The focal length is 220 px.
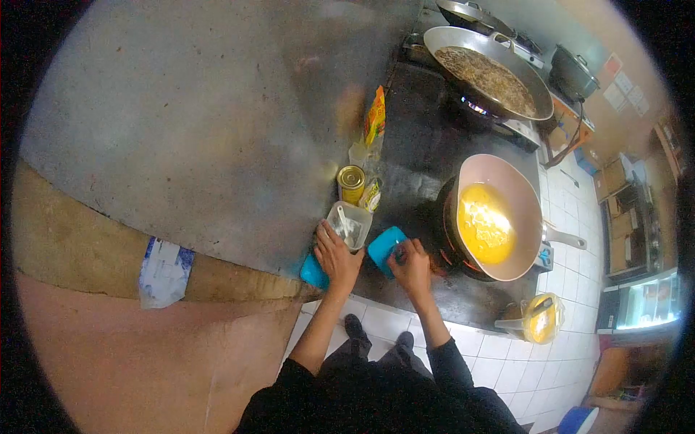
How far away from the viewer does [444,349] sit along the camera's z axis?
0.357 meters

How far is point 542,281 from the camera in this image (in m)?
1.335

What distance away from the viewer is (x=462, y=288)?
1.963 feet

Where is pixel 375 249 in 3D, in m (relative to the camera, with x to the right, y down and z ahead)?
(0.057, 0.060, 0.534)

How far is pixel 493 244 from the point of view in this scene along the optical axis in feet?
1.616

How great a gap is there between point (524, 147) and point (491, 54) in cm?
48.1

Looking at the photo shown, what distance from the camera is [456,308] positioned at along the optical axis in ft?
1.900

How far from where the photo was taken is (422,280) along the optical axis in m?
0.428

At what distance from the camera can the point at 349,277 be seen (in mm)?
482

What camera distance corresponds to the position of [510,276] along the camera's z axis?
1.397 ft

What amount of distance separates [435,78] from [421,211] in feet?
1.842

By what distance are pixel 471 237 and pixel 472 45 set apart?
2.960 ft

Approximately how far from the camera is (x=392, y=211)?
0.673 meters

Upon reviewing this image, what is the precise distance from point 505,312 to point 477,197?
1.304 feet

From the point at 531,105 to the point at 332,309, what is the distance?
99.0cm

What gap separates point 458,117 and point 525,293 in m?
0.701

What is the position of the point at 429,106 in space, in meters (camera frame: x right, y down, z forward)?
(0.294, -0.450, 0.723)

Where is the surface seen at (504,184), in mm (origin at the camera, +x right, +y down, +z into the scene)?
(427, -111, 508)
